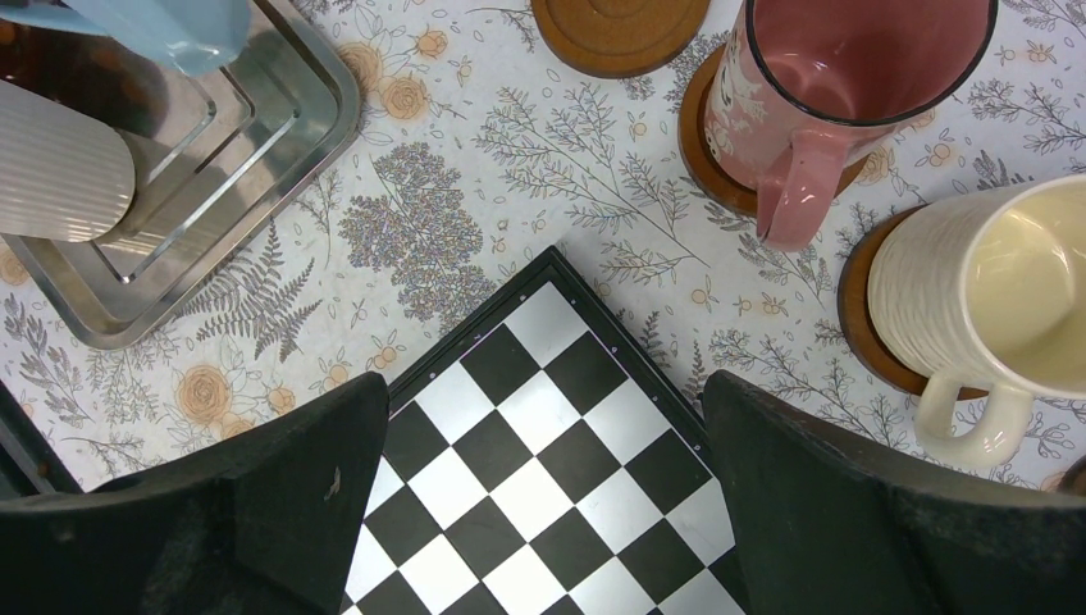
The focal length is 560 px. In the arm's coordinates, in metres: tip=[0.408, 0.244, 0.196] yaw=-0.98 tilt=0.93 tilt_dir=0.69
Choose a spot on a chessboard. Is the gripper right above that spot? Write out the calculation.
Chessboard: at (548, 511)
Going straight down, the gripper lands at: (588, 360)
Gap right in the picture ≈ -0.024 m
Gap up in the picture ≈ -0.085 m
Picture right, in the arm's axes = (cos(yaw), sin(yaw)) = (cos(-0.98), sin(-0.98)) = (0.557, -0.830)
Picture up, in the arm's axes = (-sin(yaw), cos(yaw)) = (0.830, 0.557)
Move = gap right × picture right + gap up × picture up = -0.024 × (0.557, -0.830) + (-0.085) × (0.830, 0.557) = (-0.084, -0.027) m
Goal = tip + move = (0.408, 0.244) + (-0.084, -0.027) = (0.324, 0.217) m
Length of the move = √((-0.084)² + (-0.027)²) = 0.088 m
Lined up (within 0.02 m)? 0.088 ≥ 0.02, so no
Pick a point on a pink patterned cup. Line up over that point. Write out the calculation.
Pink patterned cup: at (839, 67)
Going straight down, the gripper lands at: (588, 360)
Gap right in the picture ≈ 0.139 m
Gap up in the picture ≈ 0.160 m
Picture right, in the arm's axes = (cos(yaw), sin(yaw)) = (cos(-0.98), sin(-0.98)) = (0.557, -0.830)
Picture up, in the arm's axes = (-sin(yaw), cos(yaw)) = (0.830, 0.557)
Move = gap right × picture right + gap up × picture up = 0.139 × (0.557, -0.830) + 0.160 × (0.830, 0.557) = (0.210, -0.026) m
Goal = tip + move = (0.408, 0.244) + (0.210, -0.026) = (0.618, 0.218) m
Length of the move = √(0.210² + (-0.026)²) = 0.212 m
Lined up before moving (within 0.02 m)? 0.212 ≥ 0.02, so no
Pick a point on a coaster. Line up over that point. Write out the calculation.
Coaster: at (616, 39)
Going straight down, the gripper lands at: (588, 360)
Gap right in the picture ≈ 0.017 m
Gap up in the picture ≈ 0.193 m
Picture right, in the arm's axes = (cos(yaw), sin(yaw)) = (cos(-0.98), sin(-0.98)) = (0.557, -0.830)
Picture up, in the arm's axes = (-sin(yaw), cos(yaw)) = (0.830, 0.557)
Move = gap right × picture right + gap up × picture up = 0.017 × (0.557, -0.830) + 0.193 × (0.830, 0.557) = (0.170, 0.093) m
Goal = tip + move = (0.408, 0.244) + (0.170, 0.093) = (0.578, 0.337) m
Length of the move = √(0.170² + 0.093²) = 0.194 m
Lined up before moving (within 0.02 m)? 0.194 ≥ 0.02, so no
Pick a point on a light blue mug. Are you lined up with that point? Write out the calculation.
Light blue mug: at (186, 32)
Going straight down, the gripper lands at: (588, 360)
Gap right in the picture ≈ -0.191 m
Gap up in the picture ≈ 0.163 m
Picture right, in the arm's axes = (cos(yaw), sin(yaw)) = (cos(-0.98), sin(-0.98)) = (0.557, -0.830)
Picture up, in the arm's axes = (-sin(yaw), cos(yaw)) = (0.830, 0.557)
Move = gap right × picture right + gap up × picture up = -0.191 × (0.557, -0.830) + 0.163 × (0.830, 0.557) = (0.029, 0.249) m
Goal = tip + move = (0.408, 0.244) + (0.029, 0.249) = (0.437, 0.493) m
Length of the move = √(0.029² + 0.249²) = 0.251 m
Lined up (within 0.02 m)? 0.251 ≥ 0.02, so no
